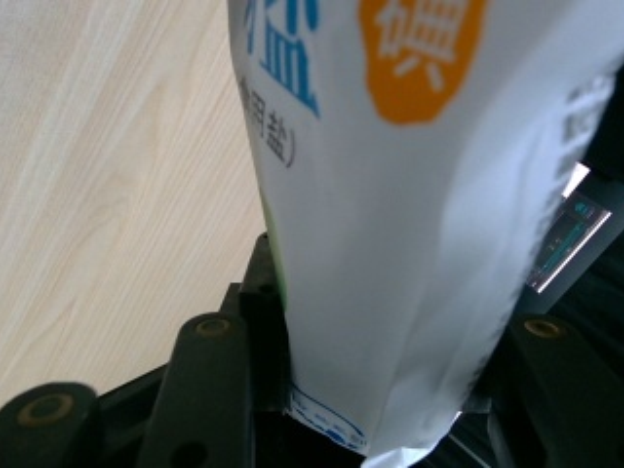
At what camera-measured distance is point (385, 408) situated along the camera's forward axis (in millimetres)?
71

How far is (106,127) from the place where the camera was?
0.215 metres

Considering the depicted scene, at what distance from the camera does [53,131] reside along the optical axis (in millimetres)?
193

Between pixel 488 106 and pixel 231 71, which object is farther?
pixel 231 71

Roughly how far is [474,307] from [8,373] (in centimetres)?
31.3

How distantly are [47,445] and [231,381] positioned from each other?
0.91 inches

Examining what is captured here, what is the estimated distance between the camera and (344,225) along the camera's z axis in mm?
56

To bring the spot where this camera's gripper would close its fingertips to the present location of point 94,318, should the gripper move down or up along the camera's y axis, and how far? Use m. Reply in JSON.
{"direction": "down", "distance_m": 0.056}

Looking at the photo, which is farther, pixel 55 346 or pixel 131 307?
pixel 131 307

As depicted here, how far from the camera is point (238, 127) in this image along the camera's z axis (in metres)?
0.307

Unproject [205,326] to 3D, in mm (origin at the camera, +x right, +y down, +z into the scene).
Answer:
(-18, 16, 73)

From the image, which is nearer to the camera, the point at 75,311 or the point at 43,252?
the point at 43,252

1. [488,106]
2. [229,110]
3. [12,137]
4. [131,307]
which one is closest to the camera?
[488,106]

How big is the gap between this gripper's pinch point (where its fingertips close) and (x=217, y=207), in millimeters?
259

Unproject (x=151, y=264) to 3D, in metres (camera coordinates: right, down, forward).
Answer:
(-0.123, 0.023, 0.326)

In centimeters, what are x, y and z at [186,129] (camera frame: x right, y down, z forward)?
(-7.8, -6.5, 26.4)

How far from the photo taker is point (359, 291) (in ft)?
0.199

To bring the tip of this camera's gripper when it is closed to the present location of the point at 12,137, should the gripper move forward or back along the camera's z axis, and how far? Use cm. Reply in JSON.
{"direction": "forward", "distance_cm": 6.7}

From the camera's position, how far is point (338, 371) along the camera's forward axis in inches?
2.83

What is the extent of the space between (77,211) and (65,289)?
0.062m

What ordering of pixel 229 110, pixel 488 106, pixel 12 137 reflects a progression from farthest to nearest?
pixel 229 110, pixel 12 137, pixel 488 106

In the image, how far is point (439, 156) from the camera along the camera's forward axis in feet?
0.150

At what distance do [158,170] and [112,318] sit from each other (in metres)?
0.135

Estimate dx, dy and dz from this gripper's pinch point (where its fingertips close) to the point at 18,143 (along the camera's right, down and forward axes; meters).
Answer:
(-0.137, -0.046, 0.071)

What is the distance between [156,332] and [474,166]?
0.411 metres

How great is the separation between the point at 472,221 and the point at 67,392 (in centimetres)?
6.0

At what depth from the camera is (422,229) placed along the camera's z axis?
51 mm
